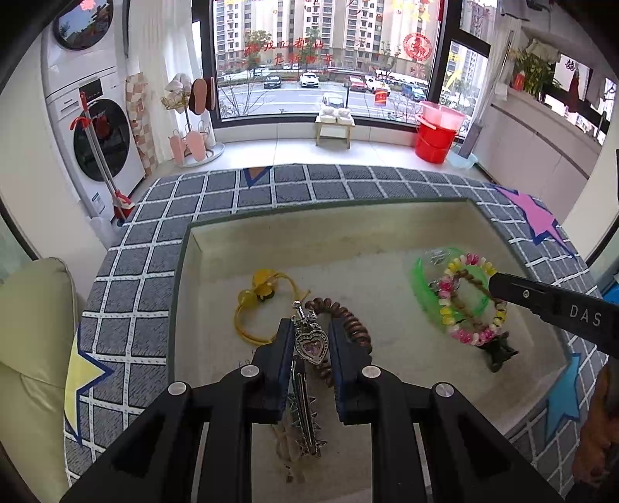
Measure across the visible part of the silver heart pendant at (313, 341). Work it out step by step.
Real size ≈ 2.0 cm
Edge pixels: (304, 359), (320, 329)
Apparent size = √((320 - 304)² + (359 - 329)²) = 34 px
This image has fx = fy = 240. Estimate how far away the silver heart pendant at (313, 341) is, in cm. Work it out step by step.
Depth = focal length × real size / apparent size = 240 × 2.0 / 34 = 14.1 cm
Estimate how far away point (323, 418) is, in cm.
11.9
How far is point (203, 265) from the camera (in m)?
0.186
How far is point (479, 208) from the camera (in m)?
0.212
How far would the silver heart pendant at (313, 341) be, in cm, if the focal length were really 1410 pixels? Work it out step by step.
Depth = focal length × real size / apparent size = 1410 × 2.0 / 34 = 82.9 cm
